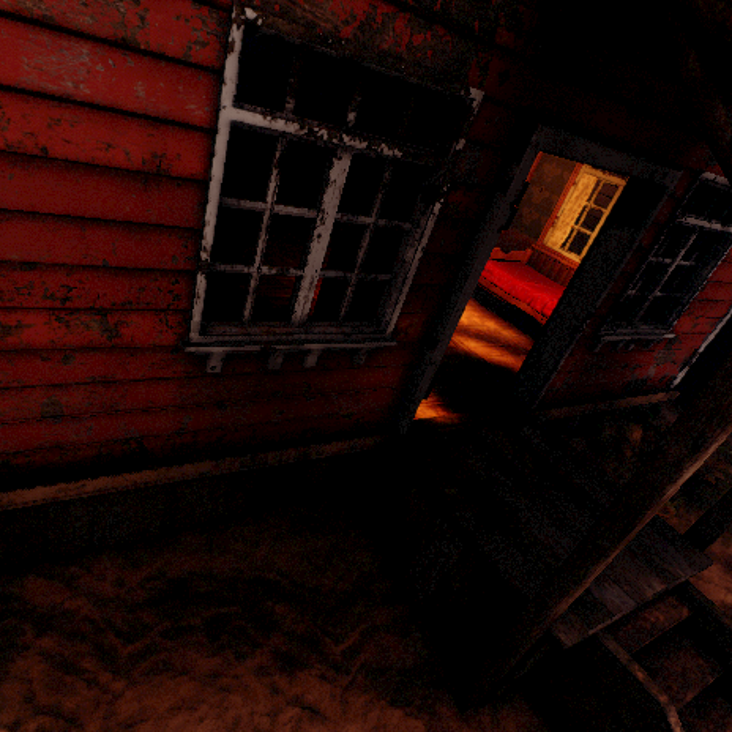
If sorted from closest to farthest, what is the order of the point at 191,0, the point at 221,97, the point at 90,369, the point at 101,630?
the point at 191,0
the point at 221,97
the point at 90,369
the point at 101,630

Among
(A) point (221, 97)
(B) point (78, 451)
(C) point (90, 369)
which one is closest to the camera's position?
(A) point (221, 97)

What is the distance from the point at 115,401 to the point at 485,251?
96.9 inches

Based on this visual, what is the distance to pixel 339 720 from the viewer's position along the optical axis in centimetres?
293

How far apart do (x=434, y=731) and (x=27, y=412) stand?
10.2ft

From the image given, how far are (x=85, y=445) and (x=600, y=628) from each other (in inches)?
129

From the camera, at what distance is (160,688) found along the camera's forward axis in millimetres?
2720

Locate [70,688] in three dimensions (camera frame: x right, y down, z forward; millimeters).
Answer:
(-1692, 1847, 2545)

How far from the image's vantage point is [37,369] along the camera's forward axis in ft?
7.59

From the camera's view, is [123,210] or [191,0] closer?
[191,0]

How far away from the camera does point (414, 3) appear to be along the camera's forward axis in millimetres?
2453

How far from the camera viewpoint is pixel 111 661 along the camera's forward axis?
275cm

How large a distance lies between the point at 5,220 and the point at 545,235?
309 inches

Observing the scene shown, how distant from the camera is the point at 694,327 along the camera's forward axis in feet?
21.1

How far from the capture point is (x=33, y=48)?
69.3 inches

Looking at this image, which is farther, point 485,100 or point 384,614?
point 384,614

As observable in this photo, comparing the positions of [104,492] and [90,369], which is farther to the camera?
[104,492]

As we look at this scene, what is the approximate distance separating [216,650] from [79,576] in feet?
3.53

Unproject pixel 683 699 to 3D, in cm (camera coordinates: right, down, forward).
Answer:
(201, 215, 325)

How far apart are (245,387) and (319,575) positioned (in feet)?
5.61

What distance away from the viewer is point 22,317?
85.3 inches

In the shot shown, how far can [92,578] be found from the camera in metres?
3.15

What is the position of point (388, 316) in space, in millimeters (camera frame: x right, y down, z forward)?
(129, -308, 3457)
